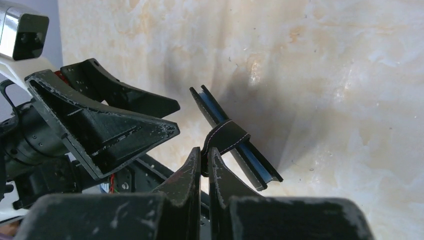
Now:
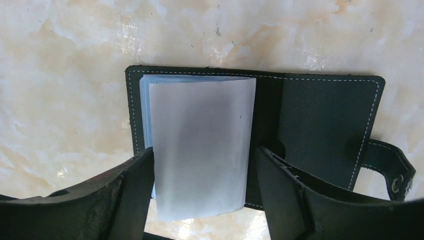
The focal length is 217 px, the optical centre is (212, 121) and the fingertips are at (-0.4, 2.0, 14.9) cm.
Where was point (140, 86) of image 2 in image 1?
[200, 96]
